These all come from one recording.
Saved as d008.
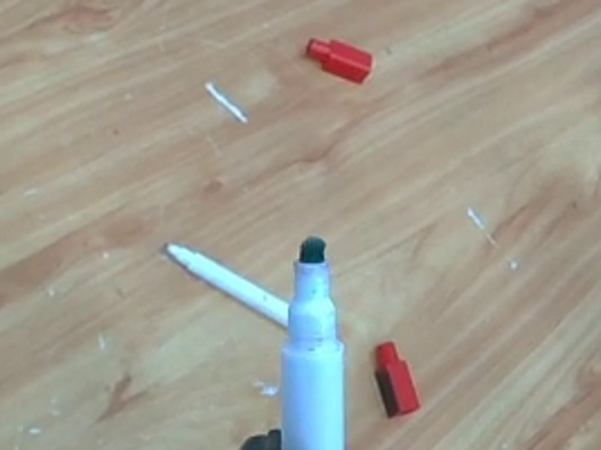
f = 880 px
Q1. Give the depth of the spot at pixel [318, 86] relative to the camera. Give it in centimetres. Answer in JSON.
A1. {"estimate_cm": 46.8}

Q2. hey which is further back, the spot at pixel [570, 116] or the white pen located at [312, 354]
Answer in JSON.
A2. {"estimate": "spot at pixel [570, 116]"}

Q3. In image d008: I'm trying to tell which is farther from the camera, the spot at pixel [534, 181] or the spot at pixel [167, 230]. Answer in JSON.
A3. {"estimate": "spot at pixel [534, 181]"}

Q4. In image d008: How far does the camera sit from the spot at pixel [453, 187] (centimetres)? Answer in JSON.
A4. {"estimate_cm": 47.5}

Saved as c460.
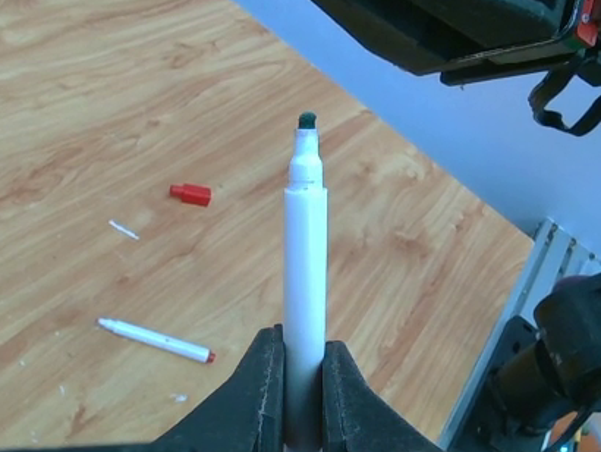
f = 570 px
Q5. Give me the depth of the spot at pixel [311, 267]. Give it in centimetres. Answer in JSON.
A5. {"estimate_cm": 12.0}

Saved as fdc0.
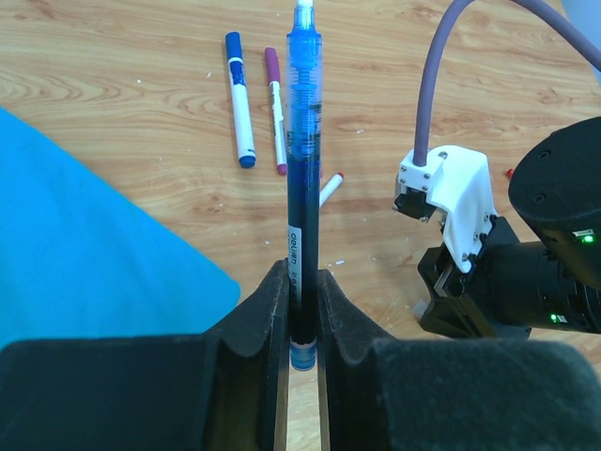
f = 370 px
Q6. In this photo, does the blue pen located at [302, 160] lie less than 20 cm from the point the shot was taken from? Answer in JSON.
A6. {"estimate": true}

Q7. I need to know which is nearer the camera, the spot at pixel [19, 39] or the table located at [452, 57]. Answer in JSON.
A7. {"estimate": "spot at pixel [19, 39]"}

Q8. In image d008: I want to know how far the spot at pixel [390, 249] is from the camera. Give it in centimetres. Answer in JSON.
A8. {"estimate_cm": 44.1}

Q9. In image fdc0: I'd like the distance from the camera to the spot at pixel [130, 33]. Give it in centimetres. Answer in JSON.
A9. {"estimate_cm": 33.6}

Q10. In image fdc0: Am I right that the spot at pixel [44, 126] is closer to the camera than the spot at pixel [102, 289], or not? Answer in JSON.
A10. {"estimate": false}

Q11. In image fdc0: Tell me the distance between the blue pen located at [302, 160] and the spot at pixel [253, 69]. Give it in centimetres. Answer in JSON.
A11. {"estimate_cm": 31.3}

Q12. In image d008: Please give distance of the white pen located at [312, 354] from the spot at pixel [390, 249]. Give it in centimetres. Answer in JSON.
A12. {"estimate_cm": 32.6}

